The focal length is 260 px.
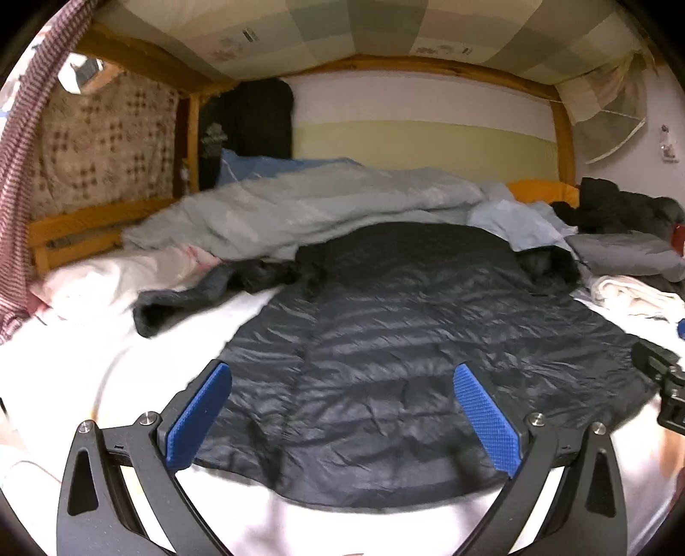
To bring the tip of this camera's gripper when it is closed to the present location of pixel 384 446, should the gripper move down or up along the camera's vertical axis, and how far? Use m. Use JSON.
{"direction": "down", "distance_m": 0.068}

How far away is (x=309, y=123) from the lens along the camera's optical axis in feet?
3.62

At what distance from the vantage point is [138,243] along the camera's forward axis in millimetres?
717

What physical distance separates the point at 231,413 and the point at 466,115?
1465 millimetres

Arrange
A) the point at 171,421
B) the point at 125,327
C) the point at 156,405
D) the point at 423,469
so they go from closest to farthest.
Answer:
the point at 171,421
the point at 423,469
the point at 156,405
the point at 125,327

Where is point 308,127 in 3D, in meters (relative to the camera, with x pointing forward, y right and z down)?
(1.112, -0.157, -0.770)

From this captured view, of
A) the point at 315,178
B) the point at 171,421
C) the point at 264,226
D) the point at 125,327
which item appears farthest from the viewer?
the point at 315,178

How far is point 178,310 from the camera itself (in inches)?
16.25

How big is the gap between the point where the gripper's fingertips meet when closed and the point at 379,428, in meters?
0.07

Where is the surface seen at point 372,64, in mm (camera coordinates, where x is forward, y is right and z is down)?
(945, 153, -1081)

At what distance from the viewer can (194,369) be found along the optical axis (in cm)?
25.5

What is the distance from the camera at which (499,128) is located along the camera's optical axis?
101.4 cm

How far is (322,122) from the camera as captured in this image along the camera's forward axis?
1100 mm

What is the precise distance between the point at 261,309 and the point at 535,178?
1.49 meters

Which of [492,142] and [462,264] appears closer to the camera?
[462,264]

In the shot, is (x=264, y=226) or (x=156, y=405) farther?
(x=264, y=226)

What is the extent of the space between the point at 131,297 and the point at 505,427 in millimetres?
625

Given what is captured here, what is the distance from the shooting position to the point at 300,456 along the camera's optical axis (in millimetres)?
146

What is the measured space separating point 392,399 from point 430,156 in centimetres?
122.5

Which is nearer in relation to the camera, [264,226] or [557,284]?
[557,284]

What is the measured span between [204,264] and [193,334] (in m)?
0.46

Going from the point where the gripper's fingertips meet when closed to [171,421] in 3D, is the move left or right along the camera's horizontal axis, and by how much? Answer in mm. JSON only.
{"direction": "left", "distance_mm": 53}

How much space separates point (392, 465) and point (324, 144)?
50.39 inches

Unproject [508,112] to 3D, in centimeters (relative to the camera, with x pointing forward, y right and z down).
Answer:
(97.2, 89.7, -93.3)

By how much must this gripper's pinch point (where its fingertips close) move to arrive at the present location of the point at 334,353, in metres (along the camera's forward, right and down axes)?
(0.126, -0.006, 0.031)

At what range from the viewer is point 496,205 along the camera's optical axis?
74.7 cm

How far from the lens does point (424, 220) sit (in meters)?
0.82
